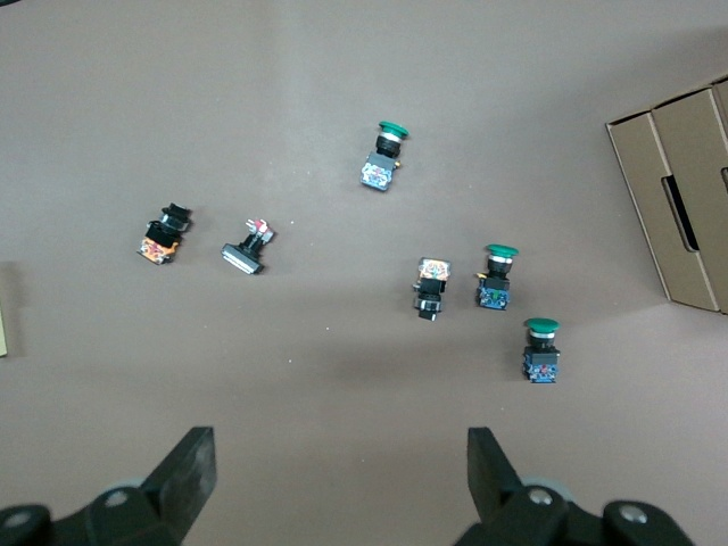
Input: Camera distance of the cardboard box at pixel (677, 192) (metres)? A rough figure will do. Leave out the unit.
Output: 0.47
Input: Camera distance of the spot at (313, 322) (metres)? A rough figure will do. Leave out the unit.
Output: 0.58
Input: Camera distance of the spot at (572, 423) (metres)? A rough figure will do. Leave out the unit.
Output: 0.58
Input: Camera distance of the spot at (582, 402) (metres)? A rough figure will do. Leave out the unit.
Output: 0.58
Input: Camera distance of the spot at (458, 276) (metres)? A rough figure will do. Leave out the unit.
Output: 0.57
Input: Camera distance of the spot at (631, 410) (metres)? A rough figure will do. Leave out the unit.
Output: 0.58
